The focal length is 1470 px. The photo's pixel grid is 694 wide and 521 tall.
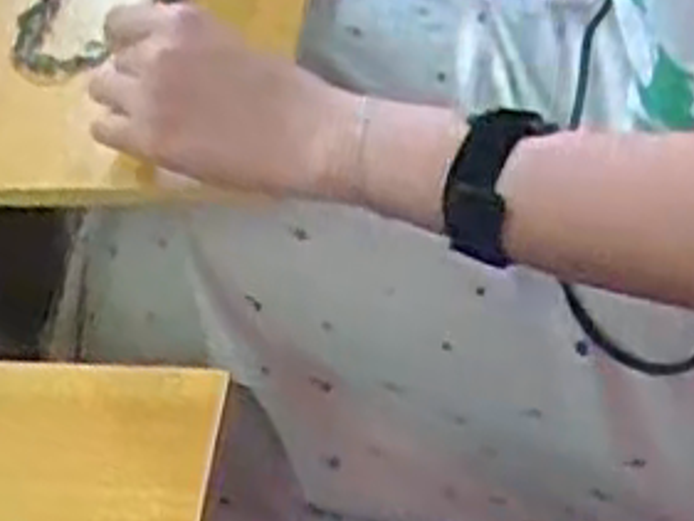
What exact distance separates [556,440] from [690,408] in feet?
0.217

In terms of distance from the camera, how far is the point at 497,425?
0.715 metres

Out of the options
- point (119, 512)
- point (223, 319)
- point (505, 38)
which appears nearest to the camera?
point (119, 512)

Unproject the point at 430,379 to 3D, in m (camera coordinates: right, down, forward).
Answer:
(0.040, 0.057, 0.714)

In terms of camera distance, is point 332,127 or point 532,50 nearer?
point 332,127

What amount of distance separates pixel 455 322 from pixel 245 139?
132 mm

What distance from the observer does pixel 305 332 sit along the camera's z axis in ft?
2.383

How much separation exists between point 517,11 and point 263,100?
25.9 cm

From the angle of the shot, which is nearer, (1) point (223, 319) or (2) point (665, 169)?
(2) point (665, 169)

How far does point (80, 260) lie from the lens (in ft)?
2.528

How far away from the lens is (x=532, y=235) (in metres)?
0.604

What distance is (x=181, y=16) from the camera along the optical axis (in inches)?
24.88

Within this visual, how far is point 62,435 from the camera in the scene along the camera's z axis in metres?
0.611

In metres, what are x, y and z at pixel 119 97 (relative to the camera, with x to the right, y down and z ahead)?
(-0.102, -0.073, 0.658)

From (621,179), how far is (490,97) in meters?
0.281

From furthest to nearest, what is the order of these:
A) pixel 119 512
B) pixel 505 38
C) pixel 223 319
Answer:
pixel 505 38
pixel 223 319
pixel 119 512

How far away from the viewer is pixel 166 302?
0.732m

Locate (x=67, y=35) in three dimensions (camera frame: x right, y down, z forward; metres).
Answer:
(-0.155, -0.125, 0.810)

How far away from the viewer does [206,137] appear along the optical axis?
0.651m

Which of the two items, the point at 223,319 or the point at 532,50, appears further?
the point at 532,50

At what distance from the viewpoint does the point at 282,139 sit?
64.1cm

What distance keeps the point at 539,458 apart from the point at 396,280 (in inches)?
4.44

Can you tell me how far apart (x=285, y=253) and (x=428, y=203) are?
107 mm
